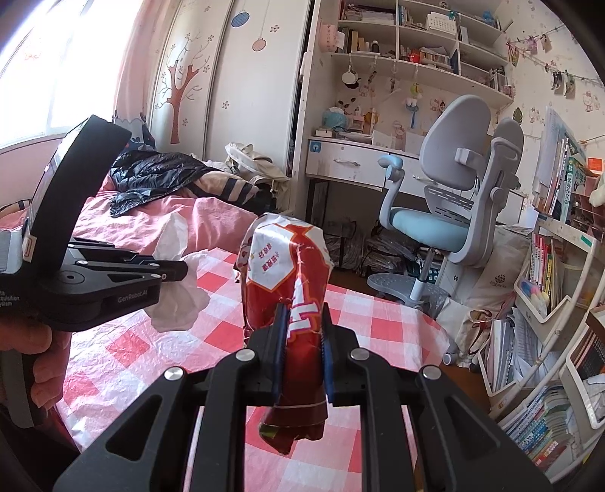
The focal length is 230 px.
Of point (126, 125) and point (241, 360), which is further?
point (126, 125)

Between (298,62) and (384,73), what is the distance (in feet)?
2.030

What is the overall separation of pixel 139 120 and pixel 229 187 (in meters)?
1.051

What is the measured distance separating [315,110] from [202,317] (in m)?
1.172

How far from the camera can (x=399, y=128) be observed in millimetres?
1342

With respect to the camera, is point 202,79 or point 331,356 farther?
point 202,79

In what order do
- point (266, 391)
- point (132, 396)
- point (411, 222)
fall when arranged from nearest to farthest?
1. point (266, 391)
2. point (132, 396)
3. point (411, 222)

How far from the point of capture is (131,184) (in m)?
0.791

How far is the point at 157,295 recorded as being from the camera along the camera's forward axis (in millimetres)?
130

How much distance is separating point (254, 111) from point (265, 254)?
1.273m

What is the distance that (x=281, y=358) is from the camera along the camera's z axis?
8.1cm

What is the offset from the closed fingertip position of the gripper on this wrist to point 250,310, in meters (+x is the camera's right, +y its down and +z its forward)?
(-0.032, -0.003, 0.006)

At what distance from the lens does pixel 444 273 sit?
1.084 metres

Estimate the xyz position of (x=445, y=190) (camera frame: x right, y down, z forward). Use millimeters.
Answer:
(430, -193, 588)

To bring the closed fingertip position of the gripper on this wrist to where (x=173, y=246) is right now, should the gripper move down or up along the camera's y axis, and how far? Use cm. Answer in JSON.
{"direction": "up", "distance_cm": 4.3}

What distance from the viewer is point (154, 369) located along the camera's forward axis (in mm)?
225

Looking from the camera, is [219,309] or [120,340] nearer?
[120,340]

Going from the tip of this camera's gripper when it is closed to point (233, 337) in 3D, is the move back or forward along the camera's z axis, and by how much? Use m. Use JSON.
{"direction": "forward", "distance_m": 0.182}

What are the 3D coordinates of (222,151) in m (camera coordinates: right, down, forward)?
(-0.473, -0.614, 1.237)

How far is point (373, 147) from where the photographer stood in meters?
1.007

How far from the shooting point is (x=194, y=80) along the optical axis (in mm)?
1092

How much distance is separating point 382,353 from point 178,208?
65.5 cm

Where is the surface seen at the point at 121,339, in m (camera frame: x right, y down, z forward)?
(-0.263, 0.124, 0.247)

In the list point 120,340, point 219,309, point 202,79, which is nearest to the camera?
point 120,340

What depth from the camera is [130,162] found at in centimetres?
98.0

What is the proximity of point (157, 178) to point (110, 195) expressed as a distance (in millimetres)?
212

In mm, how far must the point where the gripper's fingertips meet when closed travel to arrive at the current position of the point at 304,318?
33
